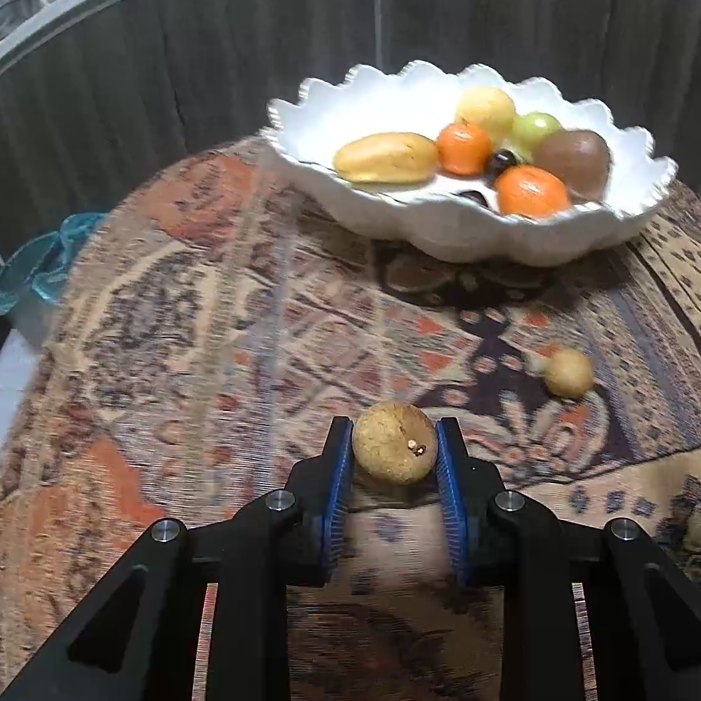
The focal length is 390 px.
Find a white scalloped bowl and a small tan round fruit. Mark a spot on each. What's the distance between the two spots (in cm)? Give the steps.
White scalloped bowl: at (461, 232), depth ≈ 15.6 cm
Small tan round fruit: at (393, 449), depth ≈ 10.9 cm
Gap in the image plane ≈ 8.1 cm
Depth gap = 15.6 - 10.9 = 4.7 cm
Distance = sqrt(gap in the image plane^2 + depth gap^2) = sqrt(8.1^2 + 4.7^2) = 9.4 cm
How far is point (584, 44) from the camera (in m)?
0.529
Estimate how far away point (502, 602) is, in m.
0.104
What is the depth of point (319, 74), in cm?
57.9
